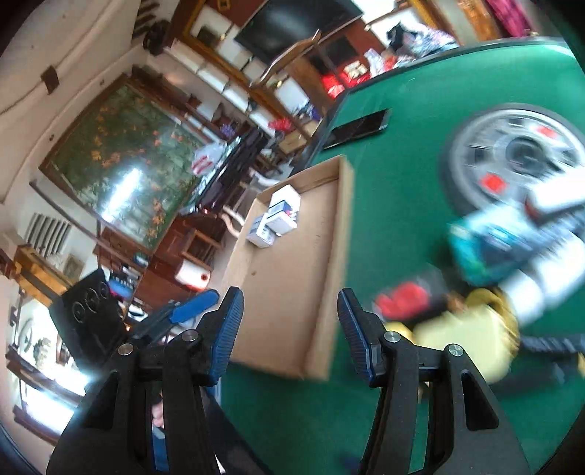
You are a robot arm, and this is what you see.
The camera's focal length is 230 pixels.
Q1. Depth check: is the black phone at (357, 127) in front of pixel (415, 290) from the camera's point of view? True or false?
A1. False

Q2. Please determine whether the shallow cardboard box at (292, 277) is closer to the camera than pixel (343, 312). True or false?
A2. False

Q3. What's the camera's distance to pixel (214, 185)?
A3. In camera coordinates, pixel (214, 185) has a depth of 153.5 cm.

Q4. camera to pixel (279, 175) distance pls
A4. From where the picture was taken, pixel (279, 175) is about 269.9 cm away.

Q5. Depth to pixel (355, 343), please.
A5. Pixel (355, 343) lies at roughly 8.0 cm from the camera.

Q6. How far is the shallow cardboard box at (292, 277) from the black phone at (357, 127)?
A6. The Euclidean distance from the shallow cardboard box at (292, 277) to the black phone at (357, 127) measures 31.5 cm.

